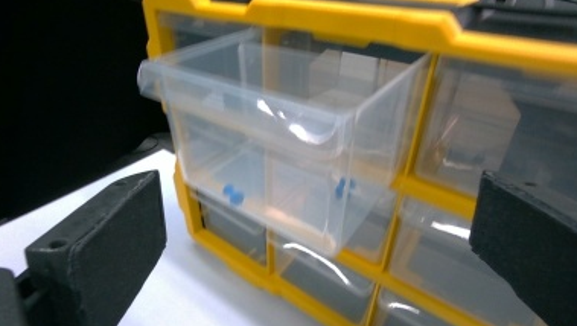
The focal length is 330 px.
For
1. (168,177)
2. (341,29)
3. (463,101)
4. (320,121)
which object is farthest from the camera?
(168,177)

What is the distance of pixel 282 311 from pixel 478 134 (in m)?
0.284

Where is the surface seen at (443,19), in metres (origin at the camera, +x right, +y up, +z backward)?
(0.077, 0.071, -0.162)

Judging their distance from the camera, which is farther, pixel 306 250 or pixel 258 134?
pixel 306 250

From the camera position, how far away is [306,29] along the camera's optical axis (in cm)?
21.1

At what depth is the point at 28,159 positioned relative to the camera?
1272 mm

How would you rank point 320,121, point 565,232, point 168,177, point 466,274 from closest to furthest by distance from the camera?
1. point 565,232
2. point 320,121
3. point 466,274
4. point 168,177

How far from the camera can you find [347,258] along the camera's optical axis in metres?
0.286

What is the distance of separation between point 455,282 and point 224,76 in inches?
8.42

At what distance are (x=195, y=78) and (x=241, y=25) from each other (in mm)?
112

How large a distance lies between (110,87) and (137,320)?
1331mm

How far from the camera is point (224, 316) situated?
0.364 m

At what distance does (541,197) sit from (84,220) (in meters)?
0.099

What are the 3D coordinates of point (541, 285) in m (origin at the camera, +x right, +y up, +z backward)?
(0.056, -0.027, -0.073)

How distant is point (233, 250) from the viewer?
409mm

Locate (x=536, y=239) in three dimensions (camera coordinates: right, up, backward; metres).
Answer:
(0.055, -0.017, -0.073)

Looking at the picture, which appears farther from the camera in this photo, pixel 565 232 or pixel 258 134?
pixel 258 134

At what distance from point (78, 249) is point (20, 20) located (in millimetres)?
1418

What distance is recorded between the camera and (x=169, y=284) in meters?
0.399

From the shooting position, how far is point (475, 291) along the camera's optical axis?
0.226 m

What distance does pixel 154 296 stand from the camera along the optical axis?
15.12 inches

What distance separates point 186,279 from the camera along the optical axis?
404 mm

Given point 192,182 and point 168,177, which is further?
point 168,177
